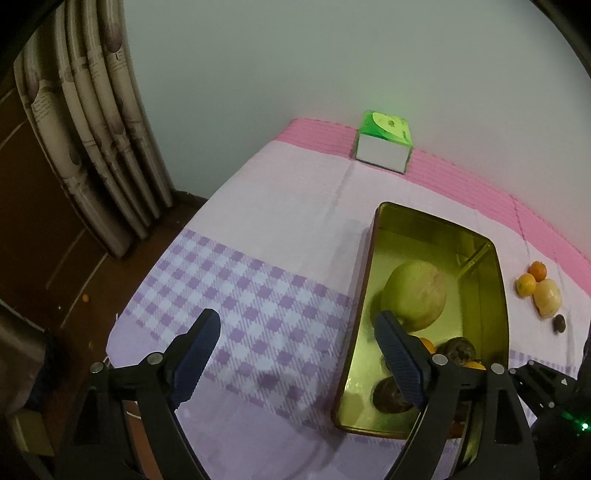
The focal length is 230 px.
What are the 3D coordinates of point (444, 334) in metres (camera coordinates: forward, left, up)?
(0.196, -0.160, -0.092)

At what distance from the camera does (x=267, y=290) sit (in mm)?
228

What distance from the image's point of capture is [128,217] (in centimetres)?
75.3

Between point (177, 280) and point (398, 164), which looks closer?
point (177, 280)

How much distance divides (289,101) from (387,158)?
0.280 meters

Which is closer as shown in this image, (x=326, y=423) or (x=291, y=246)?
(x=326, y=423)

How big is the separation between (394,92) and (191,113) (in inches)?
23.30

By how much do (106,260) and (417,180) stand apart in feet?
4.158

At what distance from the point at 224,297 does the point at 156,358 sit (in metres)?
0.157

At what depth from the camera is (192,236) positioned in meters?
0.265

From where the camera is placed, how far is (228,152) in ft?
2.153

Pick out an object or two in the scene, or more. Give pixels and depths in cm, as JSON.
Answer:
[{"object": "checked cloth", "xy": [259, 295], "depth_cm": 22.4}]

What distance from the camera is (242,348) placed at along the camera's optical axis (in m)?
0.193

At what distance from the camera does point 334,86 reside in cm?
38.3

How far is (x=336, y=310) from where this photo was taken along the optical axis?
217mm

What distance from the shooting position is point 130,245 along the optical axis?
88.5 centimetres

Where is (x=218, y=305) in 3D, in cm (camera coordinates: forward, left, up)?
(21.7, 7.9, -5.7)

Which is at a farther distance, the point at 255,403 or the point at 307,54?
the point at 307,54
